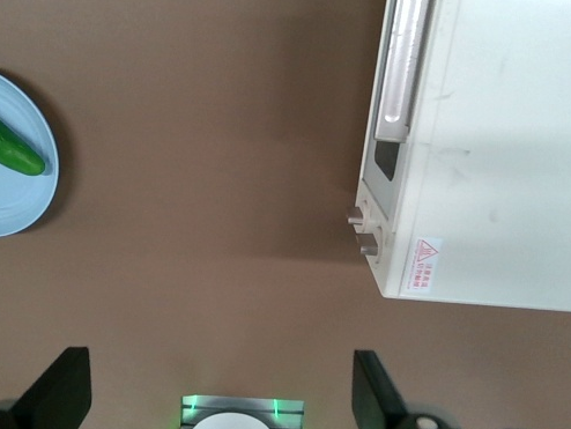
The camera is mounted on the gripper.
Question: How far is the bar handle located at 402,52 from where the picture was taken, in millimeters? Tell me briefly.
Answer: About 347 mm from the camera.

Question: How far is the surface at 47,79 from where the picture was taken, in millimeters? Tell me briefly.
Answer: About 516 mm from the camera.

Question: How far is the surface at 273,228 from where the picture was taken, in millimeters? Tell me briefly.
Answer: About 608 mm from the camera.

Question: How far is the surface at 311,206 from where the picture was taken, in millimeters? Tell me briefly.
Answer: About 599 mm from the camera.

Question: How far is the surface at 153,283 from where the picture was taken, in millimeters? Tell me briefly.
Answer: About 632 mm from the camera.

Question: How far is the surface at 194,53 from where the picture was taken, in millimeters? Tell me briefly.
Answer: About 516 mm from the camera.

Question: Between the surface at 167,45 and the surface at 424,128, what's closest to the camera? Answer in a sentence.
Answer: The surface at 424,128 is the nearer one.

